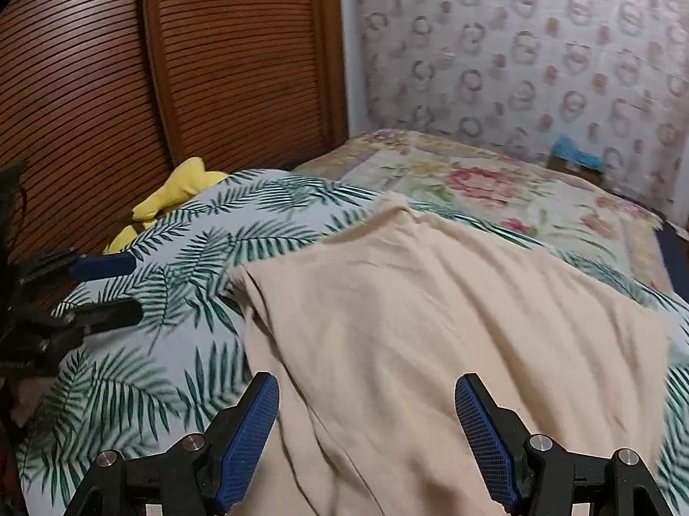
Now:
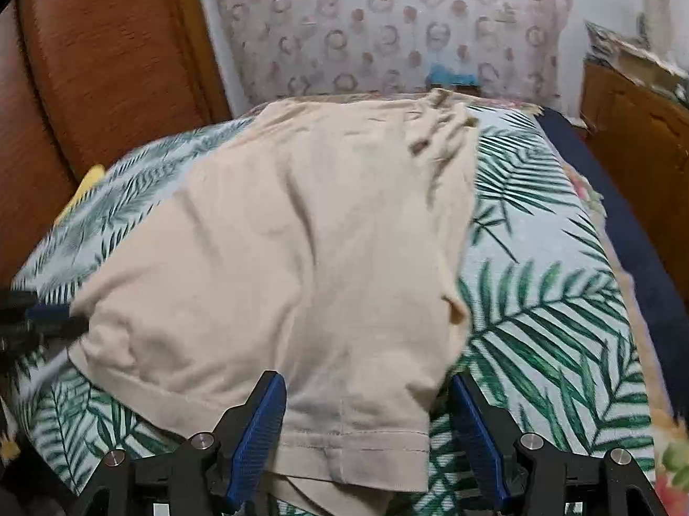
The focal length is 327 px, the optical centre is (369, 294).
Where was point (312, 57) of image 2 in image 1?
[444, 91]
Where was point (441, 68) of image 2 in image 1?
[569, 141]
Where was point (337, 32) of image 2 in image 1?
[475, 72]
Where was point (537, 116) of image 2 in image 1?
[657, 230]
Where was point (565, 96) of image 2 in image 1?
[678, 203]
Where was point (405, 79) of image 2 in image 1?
[531, 141]
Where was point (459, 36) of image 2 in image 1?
[593, 113]
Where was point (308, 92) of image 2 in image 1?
[430, 127]
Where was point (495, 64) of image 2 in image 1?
[621, 152]
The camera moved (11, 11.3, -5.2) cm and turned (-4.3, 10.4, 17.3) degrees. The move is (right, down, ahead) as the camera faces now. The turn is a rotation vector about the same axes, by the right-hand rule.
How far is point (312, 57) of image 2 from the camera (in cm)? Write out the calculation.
In image 1: (444, 91)
Lens distortion: too large to triangulate
Depth by eye ≈ 163.4 cm
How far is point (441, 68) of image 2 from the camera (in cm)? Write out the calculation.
In image 1: (569, 141)
Lens distortion: too large to triangulate
Depth by eye ≈ 157.7 cm
